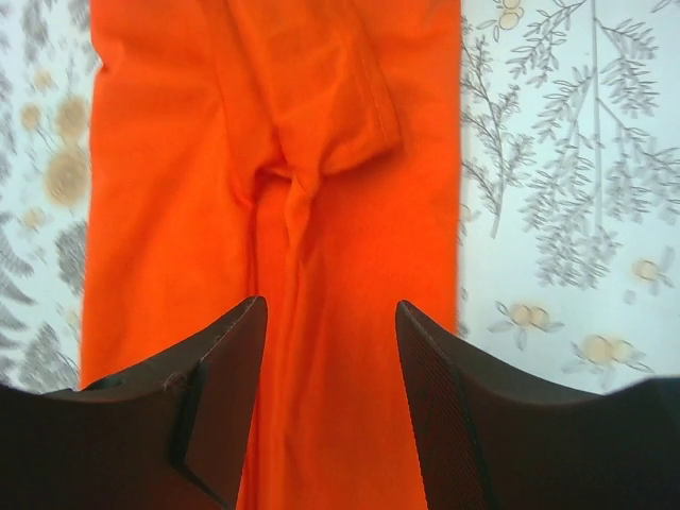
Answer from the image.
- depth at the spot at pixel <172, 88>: 0.25 m
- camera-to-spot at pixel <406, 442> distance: 0.21 m
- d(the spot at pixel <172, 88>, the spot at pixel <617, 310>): 0.27 m
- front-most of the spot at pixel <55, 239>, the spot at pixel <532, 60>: the spot at pixel <532, 60>
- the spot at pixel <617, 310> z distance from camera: 0.19 m
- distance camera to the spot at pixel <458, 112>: 0.20 m
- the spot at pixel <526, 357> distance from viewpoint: 0.20 m
